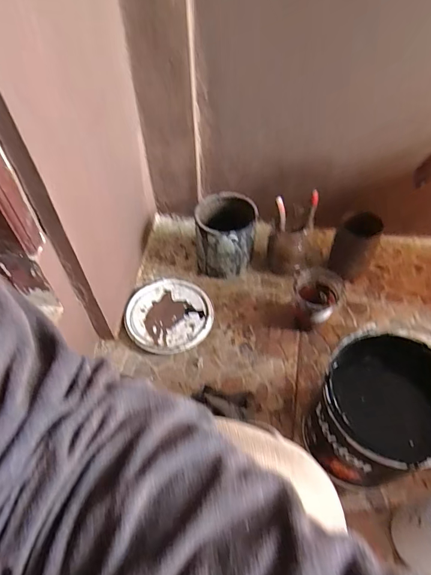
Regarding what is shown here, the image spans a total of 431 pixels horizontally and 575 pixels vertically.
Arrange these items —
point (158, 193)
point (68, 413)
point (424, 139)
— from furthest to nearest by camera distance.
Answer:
1. point (158, 193)
2. point (424, 139)
3. point (68, 413)

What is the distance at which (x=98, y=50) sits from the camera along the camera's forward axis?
701 mm

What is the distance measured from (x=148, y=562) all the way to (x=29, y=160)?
0.49 m

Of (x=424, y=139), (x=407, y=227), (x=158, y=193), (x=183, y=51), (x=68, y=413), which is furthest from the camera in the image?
(x=407, y=227)

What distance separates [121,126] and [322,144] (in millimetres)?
430

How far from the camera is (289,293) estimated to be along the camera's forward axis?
82.1 centimetres

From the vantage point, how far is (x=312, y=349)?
2.382 ft

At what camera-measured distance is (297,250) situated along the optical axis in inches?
30.84

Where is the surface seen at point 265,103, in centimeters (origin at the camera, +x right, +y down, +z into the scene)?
(9.7, -36.3, 82.6)

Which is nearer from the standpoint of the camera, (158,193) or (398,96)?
(398,96)

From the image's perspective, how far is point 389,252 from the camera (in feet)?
3.06

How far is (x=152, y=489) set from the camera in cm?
10.2

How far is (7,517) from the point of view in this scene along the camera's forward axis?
102 mm

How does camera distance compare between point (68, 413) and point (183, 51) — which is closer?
point (68, 413)

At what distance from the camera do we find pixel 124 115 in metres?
0.80

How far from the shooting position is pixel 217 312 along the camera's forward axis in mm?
782

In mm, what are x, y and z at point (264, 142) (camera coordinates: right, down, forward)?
(102, -306, 876)

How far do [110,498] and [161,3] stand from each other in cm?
80.0

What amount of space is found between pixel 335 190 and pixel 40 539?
3.104 feet

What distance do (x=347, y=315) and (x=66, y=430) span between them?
75.1 cm

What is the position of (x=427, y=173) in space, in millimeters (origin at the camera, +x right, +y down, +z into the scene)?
(357, -185, 688)

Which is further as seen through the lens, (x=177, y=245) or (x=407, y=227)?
(x=407, y=227)
